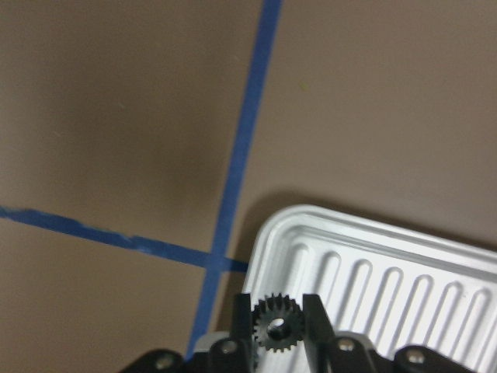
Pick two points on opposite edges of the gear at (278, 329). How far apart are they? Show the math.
True size ~ 2.0 cm
Edge pixels: (277, 296), (280, 350)
Size in pixels = sqrt((280 - 277)**2 + (350 - 296)**2) = 54 px
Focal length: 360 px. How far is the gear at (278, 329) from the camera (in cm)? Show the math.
Distance from the camera = focal length * true size / size in pixels = 360 * 2.0 / 54 = 13.3 cm
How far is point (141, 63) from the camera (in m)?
0.217
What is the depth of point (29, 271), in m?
0.234
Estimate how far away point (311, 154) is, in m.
0.228
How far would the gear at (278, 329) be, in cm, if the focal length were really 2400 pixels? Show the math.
Distance from the camera = focal length * true size / size in pixels = 2400 * 2.0 / 54 = 88.9 cm
